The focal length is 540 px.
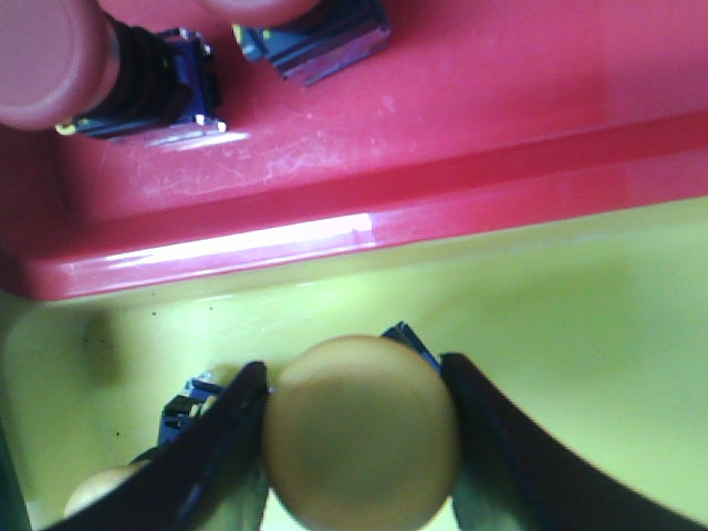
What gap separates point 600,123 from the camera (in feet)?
0.594

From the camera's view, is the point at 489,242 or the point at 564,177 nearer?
the point at 564,177

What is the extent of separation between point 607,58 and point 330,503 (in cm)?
16.2

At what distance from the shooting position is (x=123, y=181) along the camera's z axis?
0.208 meters

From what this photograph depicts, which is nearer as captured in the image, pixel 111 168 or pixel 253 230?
pixel 253 230

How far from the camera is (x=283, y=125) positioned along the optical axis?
19.7 centimetres

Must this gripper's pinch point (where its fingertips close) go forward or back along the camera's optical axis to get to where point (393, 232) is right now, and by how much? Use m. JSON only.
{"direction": "forward", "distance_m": 0.048}

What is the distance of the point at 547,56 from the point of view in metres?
0.182

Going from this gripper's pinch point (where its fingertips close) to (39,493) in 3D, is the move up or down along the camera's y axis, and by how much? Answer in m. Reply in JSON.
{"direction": "down", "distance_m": 0.050}

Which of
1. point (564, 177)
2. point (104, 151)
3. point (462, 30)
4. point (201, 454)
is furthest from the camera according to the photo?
point (104, 151)

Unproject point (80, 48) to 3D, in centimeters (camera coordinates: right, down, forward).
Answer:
(-6.1, -4.6, 12.4)

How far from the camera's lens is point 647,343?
190mm

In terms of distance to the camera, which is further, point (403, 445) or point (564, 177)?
point (564, 177)

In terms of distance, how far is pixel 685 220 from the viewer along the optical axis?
0.182m

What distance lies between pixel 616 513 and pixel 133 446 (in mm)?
206

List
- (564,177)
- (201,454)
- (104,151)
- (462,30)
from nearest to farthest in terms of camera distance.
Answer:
1. (201,454)
2. (564,177)
3. (462,30)
4. (104,151)

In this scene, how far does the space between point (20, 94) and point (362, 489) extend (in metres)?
0.115

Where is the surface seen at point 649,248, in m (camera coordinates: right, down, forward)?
(0.101, -0.001, 0.186)

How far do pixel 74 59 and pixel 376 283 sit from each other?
4.66 inches

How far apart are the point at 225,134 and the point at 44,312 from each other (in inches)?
3.52

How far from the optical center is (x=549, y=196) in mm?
157

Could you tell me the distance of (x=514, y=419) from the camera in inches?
3.39

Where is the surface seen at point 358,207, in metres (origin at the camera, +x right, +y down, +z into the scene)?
(0.003, -0.014, 0.166)

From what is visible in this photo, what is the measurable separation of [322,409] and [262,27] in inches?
3.51

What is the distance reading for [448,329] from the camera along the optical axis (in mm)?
199

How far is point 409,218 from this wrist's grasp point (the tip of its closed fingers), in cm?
6.5

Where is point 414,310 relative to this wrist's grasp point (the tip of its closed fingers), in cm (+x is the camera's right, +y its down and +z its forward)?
(2.1, -1.1, 8.3)
